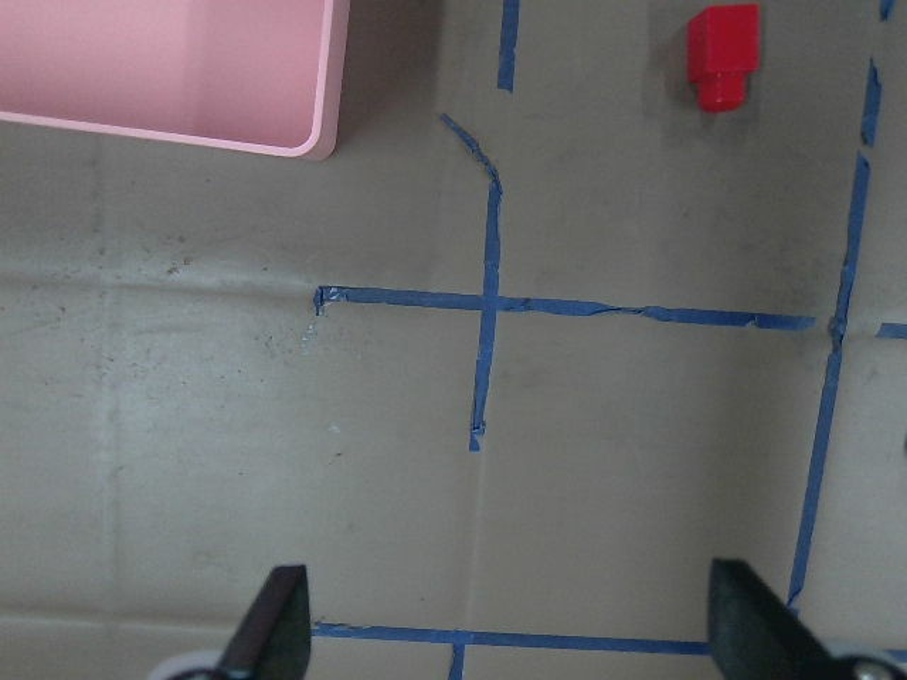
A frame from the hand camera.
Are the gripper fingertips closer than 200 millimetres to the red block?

No.

